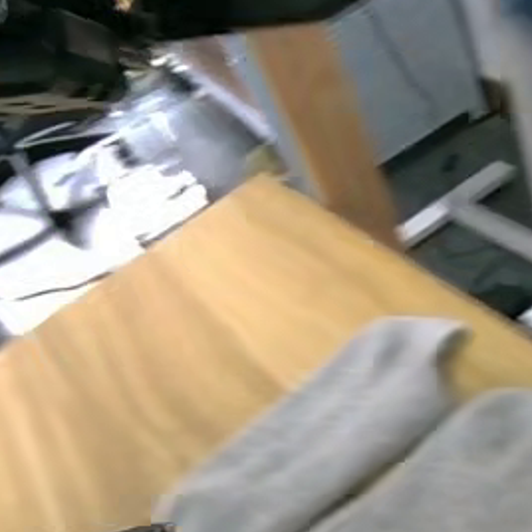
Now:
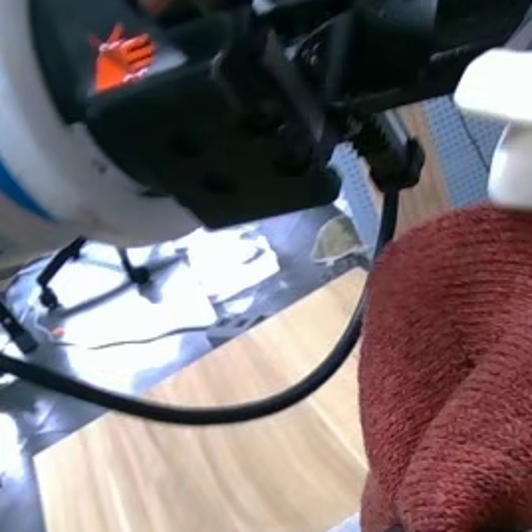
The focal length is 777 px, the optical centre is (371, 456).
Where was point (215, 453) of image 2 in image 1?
[121, 370]
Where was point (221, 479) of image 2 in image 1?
[127, 395]
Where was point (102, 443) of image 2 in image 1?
[3, 372]
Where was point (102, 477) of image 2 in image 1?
[6, 406]
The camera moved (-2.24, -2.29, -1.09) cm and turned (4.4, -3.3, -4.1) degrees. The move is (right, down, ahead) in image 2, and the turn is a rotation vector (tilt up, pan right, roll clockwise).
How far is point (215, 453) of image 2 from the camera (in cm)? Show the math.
Match in image 1: (121, 370)
Lens distortion: small
Corrected for the turn = (121, 370) rotated by (-4.4, 3.3, 4.1) degrees = (175, 415)
Disparity in x = 175 - 215 = -40 px
Pixels from centre = 175 - 371 = -196 px
Depth = (focal length * move right - pixels from centre * move ahead) / disparity = (777 * (-2.24) - (-196) * (-1.09)) / (-40) = (-1740.48 - 213.64) / (-40) = -1954.12 / (-40) = 48.9 cm
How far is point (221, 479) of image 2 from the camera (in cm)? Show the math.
Match in image 1: (127, 395)
Lens distortion: small
Corrected for the turn = (127, 395) rotated by (-4.4, 3.3, 4.1) degrees = (179, 440)
Disparity in x = 179 - 221 = -42 px
Pixels from centre = 179 - 371 = -192 px
Depth = (focal length * move right - pixels from centre * move ahead) / disparity = (777 * (-2.24) - (-192) * (-1.09)) / (-42) = (-1740.48 - 209.28) / (-42) = -1949.76 / (-42) = 46.4 cm
